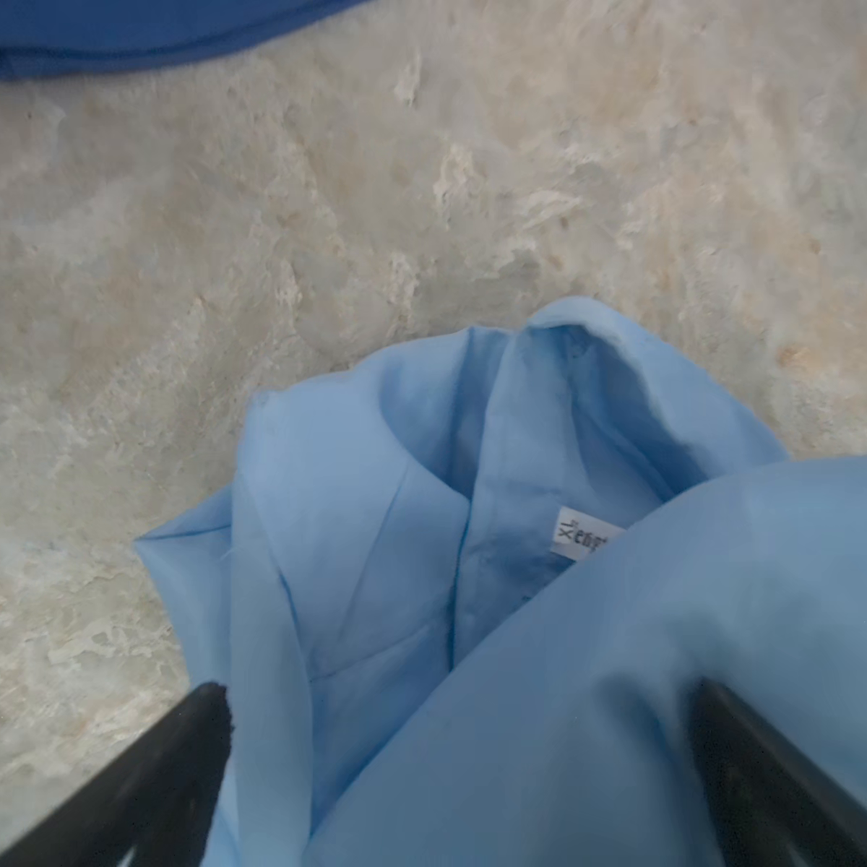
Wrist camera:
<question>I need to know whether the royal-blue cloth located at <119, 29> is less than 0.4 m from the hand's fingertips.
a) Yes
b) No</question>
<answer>a</answer>
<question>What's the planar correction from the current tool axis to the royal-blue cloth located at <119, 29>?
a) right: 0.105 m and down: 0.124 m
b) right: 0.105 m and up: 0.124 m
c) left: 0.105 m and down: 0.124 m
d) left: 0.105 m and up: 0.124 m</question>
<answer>d</answer>
